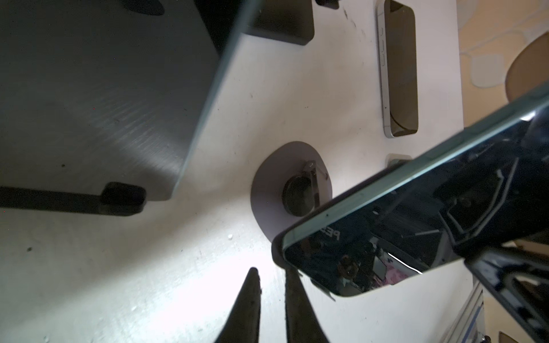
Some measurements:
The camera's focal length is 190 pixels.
relative depth the spot at column 372, row 42 wrt the spot at column 383, row 177:
5.5 inches
the spot at column 319, row 247 compared to the grey round-based phone stand at column 268, row 184, nearer:
the spot at column 319, row 247
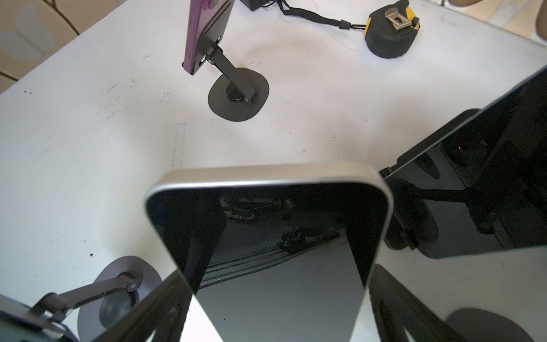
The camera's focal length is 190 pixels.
relative depth the spot at column 349, row 71 wrt the spot at column 199, row 27:
4.8 inches
the spot at column 295, row 38 compared to the spot at column 311, row 140, nearer:
the spot at column 311, row 140
